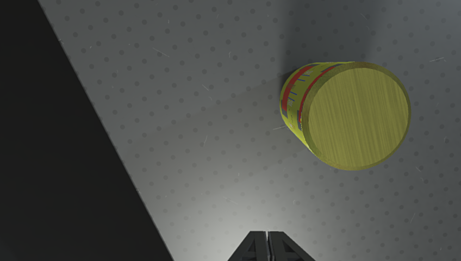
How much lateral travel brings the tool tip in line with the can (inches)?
It's 2.4 inches to the right.
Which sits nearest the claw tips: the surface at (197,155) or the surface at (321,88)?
The surface at (321,88) is nearest.
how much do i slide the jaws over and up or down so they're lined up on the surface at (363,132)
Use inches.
2.9 inches to the right and 0.8 inches up should do it.
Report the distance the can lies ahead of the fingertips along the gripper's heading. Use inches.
Roughly 4.7 inches.
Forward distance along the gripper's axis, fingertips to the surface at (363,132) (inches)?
About 4.7 inches.
